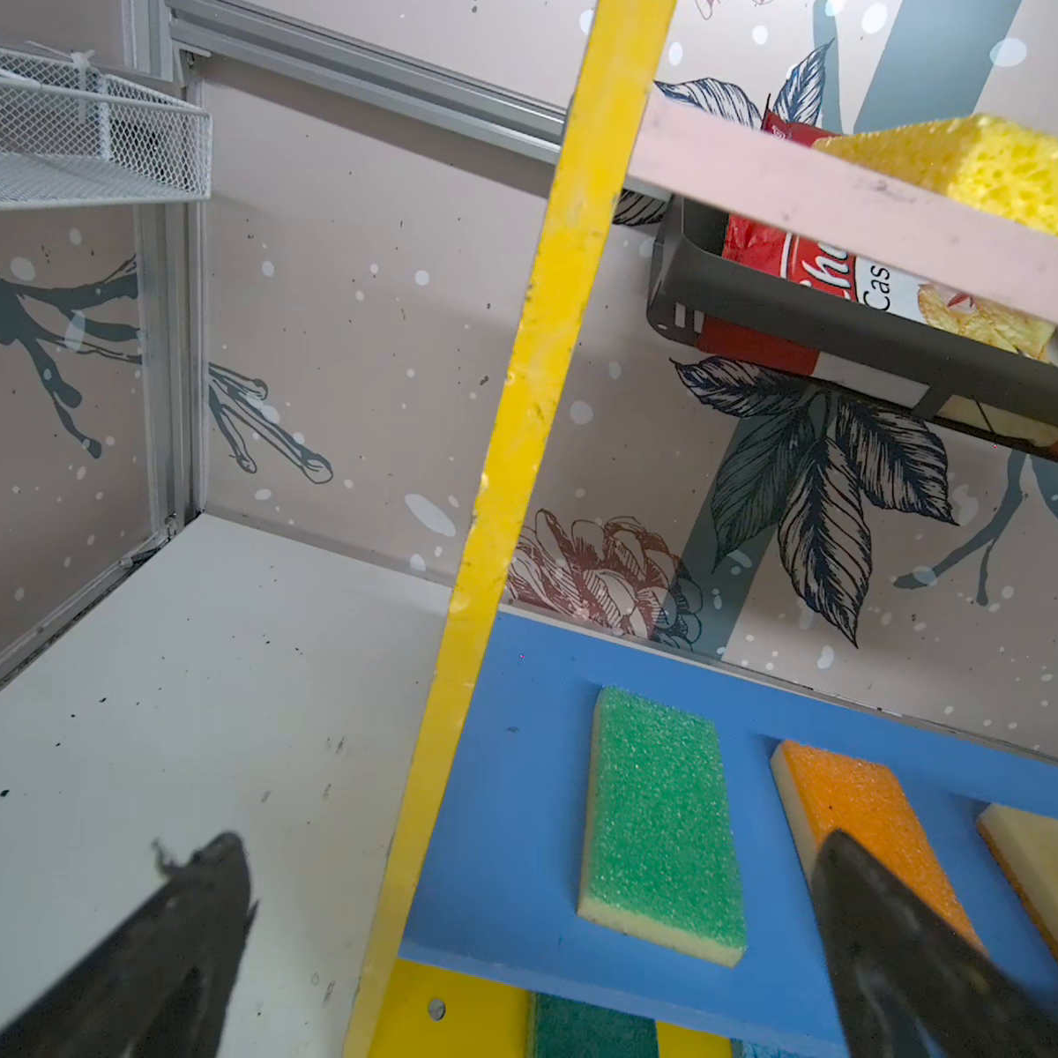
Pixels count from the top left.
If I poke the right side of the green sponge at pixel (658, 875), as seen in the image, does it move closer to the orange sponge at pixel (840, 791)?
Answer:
no
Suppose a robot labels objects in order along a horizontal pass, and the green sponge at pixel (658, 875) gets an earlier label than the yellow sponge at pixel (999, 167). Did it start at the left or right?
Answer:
left
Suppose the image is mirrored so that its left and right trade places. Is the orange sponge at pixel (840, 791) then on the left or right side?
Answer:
left
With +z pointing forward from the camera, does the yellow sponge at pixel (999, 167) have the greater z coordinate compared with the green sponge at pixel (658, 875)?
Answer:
no
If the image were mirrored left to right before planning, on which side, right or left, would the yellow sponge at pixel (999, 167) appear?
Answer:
left
